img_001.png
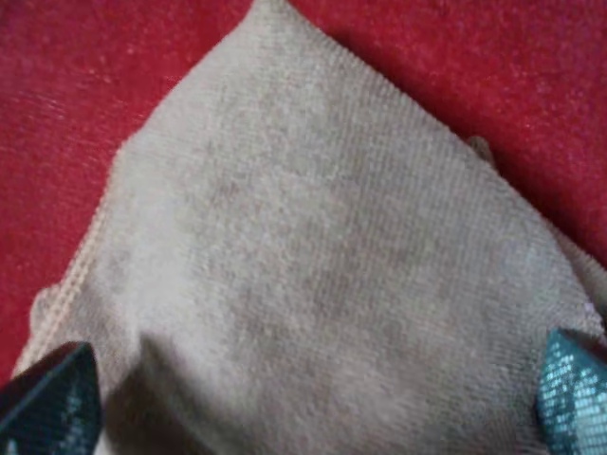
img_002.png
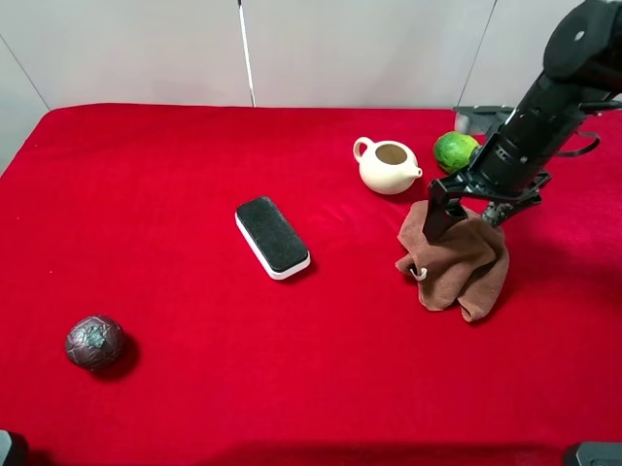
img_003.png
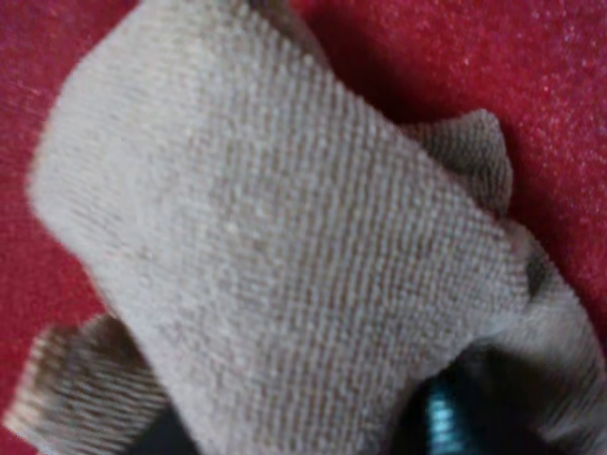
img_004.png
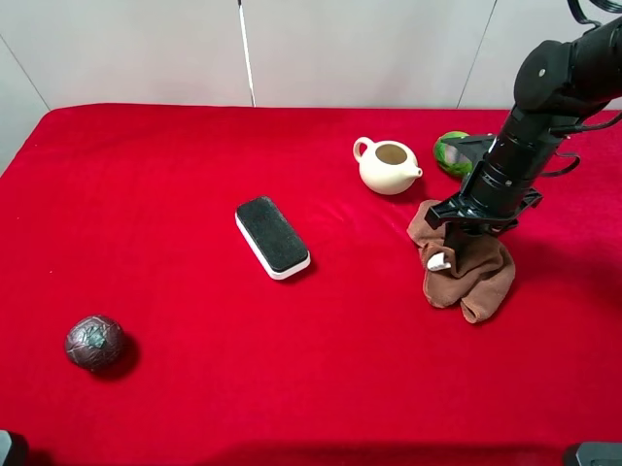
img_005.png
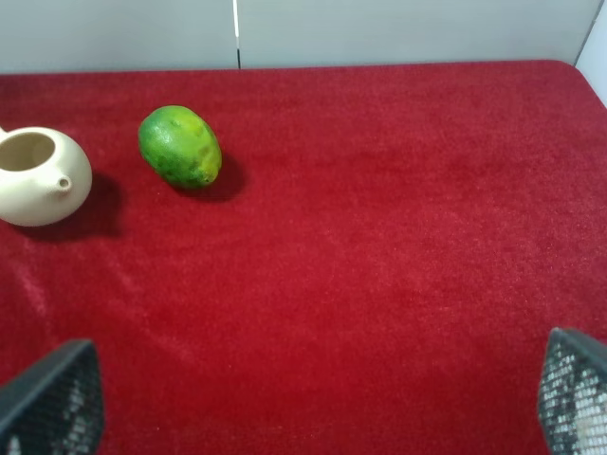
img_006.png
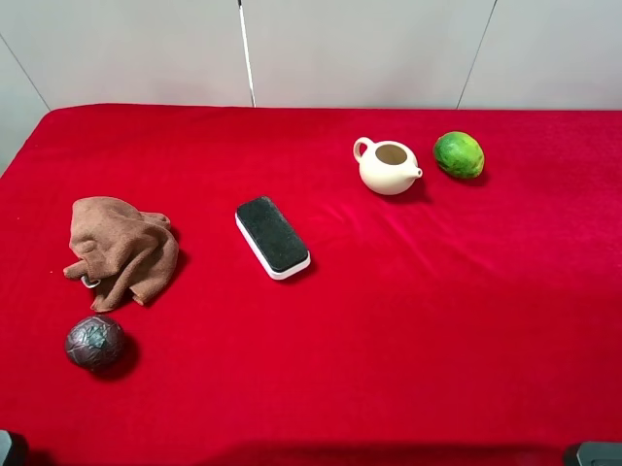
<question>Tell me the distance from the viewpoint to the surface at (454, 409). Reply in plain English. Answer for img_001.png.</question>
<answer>The photo places the surface at (454, 409) at a depth of 4.6 in.</answer>
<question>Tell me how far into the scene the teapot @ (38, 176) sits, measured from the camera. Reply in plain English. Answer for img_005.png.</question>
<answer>The teapot @ (38, 176) sits 17.7 in from the camera.</answer>
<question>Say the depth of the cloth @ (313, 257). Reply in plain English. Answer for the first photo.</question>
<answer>The cloth @ (313, 257) sits 4.7 in from the camera.</answer>
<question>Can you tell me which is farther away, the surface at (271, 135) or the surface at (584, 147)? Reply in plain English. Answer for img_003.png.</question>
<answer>Of the surface at (271, 135) and the surface at (584, 147), the more remote from the camera is the surface at (584, 147).</answer>
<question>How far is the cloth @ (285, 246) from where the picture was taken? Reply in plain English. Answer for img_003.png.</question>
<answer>Along the camera's viewing axis, the cloth @ (285, 246) is 3.2 in out.</answer>
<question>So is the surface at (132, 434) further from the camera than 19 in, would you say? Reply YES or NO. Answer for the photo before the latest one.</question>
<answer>NO</answer>
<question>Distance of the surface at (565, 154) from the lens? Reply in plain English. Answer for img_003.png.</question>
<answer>From the lens, the surface at (565, 154) is about 4.5 in away.</answer>
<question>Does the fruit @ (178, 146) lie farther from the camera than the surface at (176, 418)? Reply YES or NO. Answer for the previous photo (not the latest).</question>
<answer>YES</answer>
